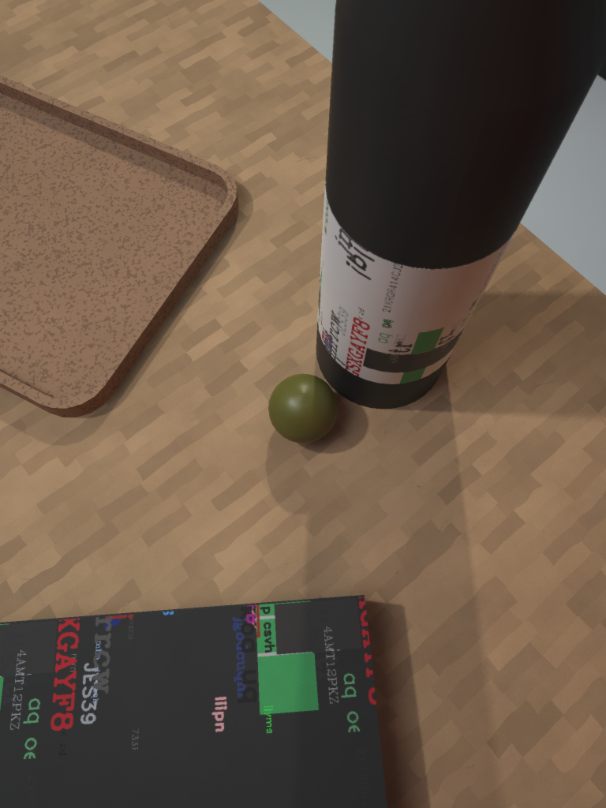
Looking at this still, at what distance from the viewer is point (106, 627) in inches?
11.85

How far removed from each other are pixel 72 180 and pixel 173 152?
82mm

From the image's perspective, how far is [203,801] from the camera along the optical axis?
10.74 inches

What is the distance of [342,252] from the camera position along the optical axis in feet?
0.861

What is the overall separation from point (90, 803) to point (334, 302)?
26.6 cm

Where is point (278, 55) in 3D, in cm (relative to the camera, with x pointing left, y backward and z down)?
(2.2, -51.1, -30.3)

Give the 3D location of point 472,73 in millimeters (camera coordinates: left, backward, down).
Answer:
(-48, -165, -93)

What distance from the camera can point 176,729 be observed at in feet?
0.931

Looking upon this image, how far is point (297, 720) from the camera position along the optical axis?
0.286 meters

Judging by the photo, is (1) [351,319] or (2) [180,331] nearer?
(1) [351,319]

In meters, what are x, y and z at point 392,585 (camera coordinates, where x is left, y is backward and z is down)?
(-0.052, -0.344, 0.106)

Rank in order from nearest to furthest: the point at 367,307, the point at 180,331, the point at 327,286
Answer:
the point at 367,307 → the point at 327,286 → the point at 180,331

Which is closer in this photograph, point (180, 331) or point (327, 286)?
point (327, 286)

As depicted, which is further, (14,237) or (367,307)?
(14,237)

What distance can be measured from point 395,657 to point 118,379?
24.2 centimetres

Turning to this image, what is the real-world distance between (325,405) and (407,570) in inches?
4.29

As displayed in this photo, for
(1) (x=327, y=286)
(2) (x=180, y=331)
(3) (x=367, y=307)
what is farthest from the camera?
(2) (x=180, y=331)

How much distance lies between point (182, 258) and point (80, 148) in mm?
137

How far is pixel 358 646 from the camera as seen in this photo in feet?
0.979

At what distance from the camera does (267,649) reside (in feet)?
0.976

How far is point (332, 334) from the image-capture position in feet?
1.091

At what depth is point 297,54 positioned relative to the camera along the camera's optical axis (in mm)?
512

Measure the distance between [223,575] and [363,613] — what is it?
0.088m
